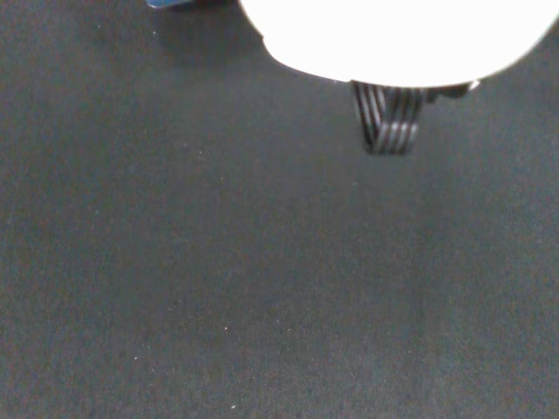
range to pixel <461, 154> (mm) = 241
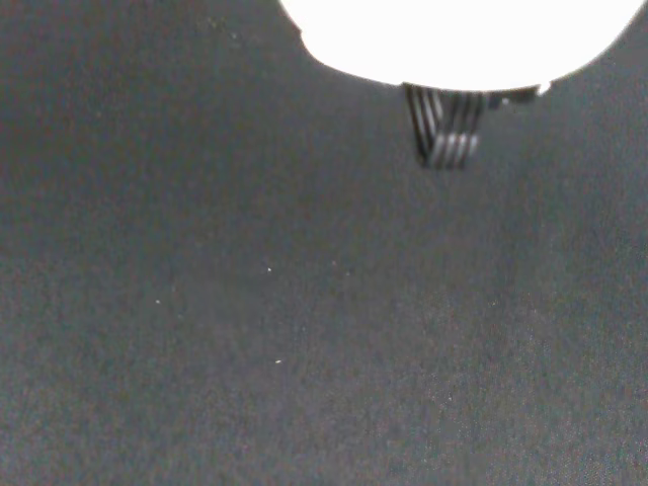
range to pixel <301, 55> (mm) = 211
